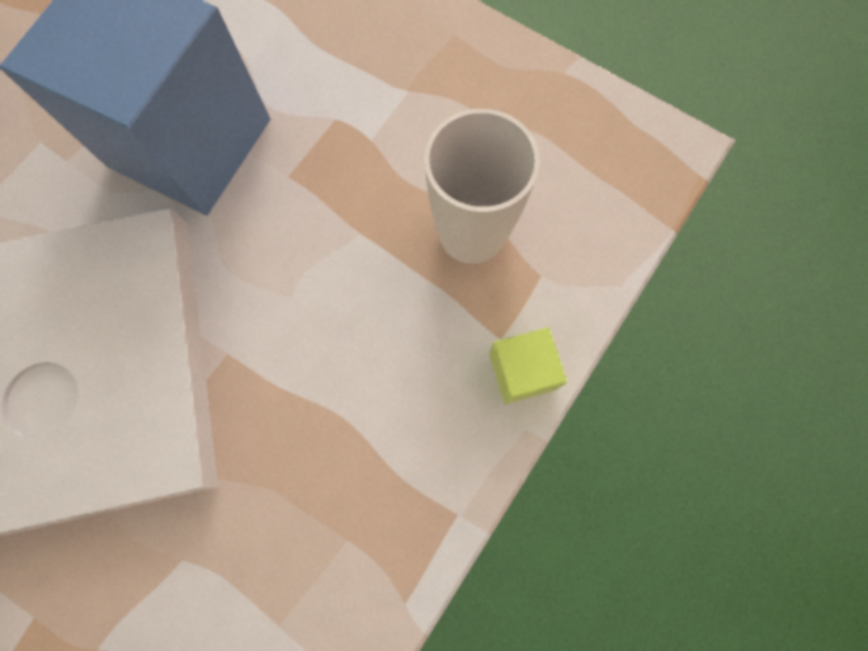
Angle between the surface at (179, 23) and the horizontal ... 0°
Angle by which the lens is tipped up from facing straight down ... 15°
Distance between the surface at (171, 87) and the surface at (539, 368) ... 19.1cm
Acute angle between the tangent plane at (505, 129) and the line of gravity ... 1°
